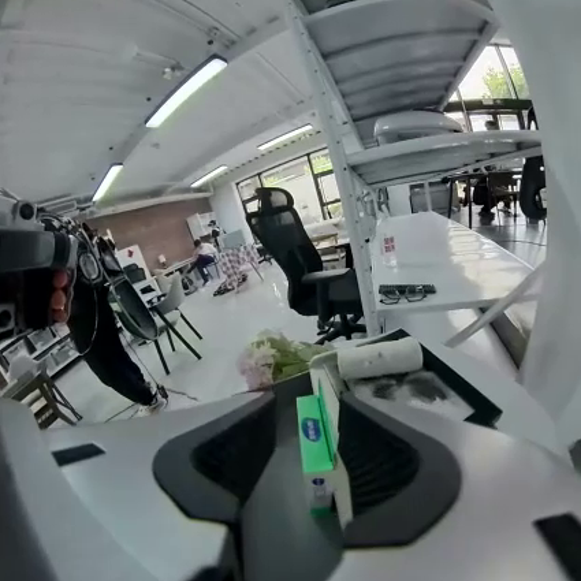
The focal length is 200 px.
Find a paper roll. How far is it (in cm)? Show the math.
Location: (380, 356)
Endpoints: (338, 366), (421, 352)
Apparent size = sqrt((421 - 338)^2 + (366 - 352)^2) = 84 px
True size ≈ 8.5 cm
Depth = focal length * true size / apparent size = 200 * 8.5 / 84 = 20.2 cm
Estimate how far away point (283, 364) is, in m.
0.295
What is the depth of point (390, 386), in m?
0.190
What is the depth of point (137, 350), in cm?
237.1
